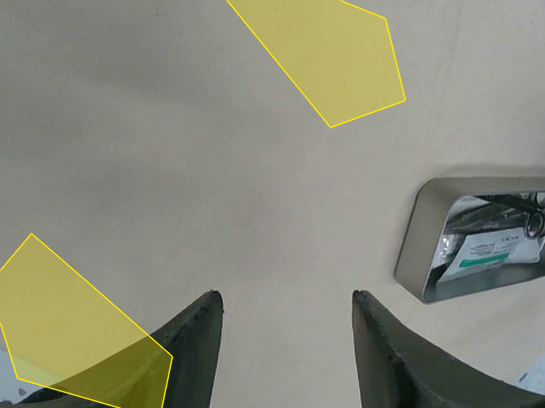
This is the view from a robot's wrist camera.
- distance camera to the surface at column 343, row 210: 28.0 cm.
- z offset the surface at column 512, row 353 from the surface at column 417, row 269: 18.5 cm.
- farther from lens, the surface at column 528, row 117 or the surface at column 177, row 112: The surface at column 528, row 117.
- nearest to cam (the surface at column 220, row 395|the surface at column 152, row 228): The surface at column 152, row 228.
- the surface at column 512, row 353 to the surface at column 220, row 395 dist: 37.4 cm.
